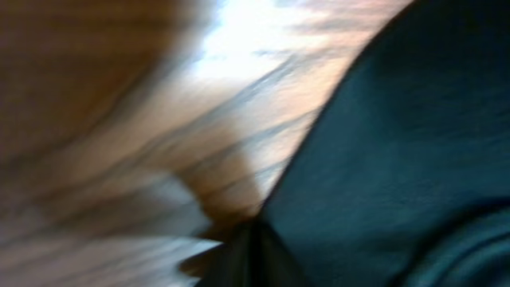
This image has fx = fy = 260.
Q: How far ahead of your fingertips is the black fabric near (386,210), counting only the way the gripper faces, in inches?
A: Roughly 0.8 in.
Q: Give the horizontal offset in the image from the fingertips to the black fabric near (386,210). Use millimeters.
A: 59 mm right.
